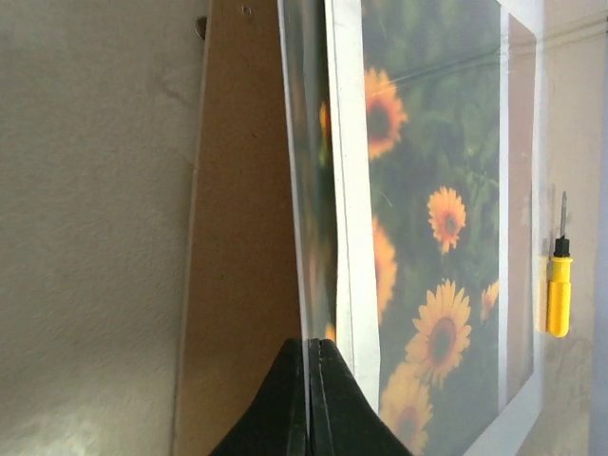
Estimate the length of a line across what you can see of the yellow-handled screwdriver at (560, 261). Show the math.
True size: about 15.7 cm
Endpoints: (557, 336), (563, 192)
Size in the image = sqrt((563 - 557)^2 + (336 - 192)^2) = 144 px
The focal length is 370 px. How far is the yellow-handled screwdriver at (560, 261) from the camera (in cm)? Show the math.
Depth = focal length * true size / size in the image = 370 * 15.7 / 144 = 40.3 cm
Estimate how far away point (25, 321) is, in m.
0.090
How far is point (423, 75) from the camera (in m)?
0.195
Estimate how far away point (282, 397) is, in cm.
6.4
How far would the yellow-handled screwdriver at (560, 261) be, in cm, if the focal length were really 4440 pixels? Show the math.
Depth = focal length * true size / size in the image = 4440 * 15.7 / 144 = 484.1 cm
